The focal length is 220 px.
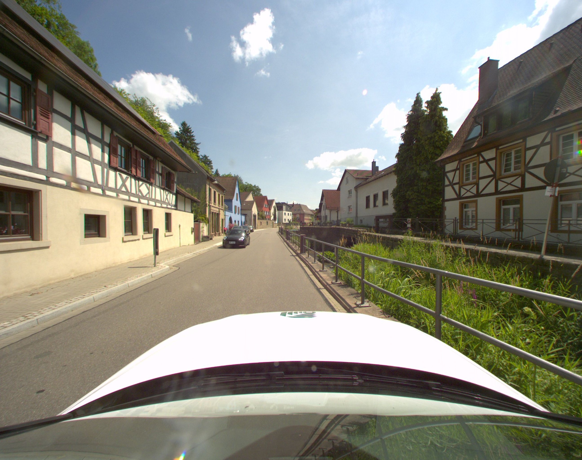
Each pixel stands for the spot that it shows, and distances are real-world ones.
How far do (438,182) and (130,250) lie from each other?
21.4 m

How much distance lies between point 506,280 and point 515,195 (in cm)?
986

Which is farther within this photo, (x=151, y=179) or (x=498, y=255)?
(x=151, y=179)

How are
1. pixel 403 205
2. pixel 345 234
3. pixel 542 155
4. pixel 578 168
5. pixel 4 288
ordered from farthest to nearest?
pixel 403 205 > pixel 345 234 > pixel 542 155 > pixel 578 168 > pixel 4 288

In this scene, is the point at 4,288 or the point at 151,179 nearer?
the point at 4,288

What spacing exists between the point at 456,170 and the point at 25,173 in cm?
2039

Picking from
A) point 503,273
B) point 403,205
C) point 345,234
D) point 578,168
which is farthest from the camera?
point 403,205

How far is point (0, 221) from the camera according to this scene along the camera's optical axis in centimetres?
443

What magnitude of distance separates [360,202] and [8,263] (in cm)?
3405

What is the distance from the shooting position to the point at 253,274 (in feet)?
24.1

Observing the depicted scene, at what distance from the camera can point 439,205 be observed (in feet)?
58.6

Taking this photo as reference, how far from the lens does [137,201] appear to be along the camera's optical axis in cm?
993

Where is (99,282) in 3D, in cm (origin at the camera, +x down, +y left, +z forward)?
(141, 522, 581)

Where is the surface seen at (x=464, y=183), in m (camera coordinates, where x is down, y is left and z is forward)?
(-2.94, -11.24, 14.50)

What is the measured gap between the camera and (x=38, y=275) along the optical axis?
5.18 m

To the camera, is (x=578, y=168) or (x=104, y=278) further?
(x=578, y=168)

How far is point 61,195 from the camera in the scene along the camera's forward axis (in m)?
5.77

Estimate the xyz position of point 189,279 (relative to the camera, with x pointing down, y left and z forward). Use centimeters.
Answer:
(152, 322, 666)

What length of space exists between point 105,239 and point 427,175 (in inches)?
825

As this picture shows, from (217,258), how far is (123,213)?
4.33m

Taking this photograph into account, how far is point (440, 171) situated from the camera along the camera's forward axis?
703 inches

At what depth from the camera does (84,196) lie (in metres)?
6.52

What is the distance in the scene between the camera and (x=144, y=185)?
1067cm
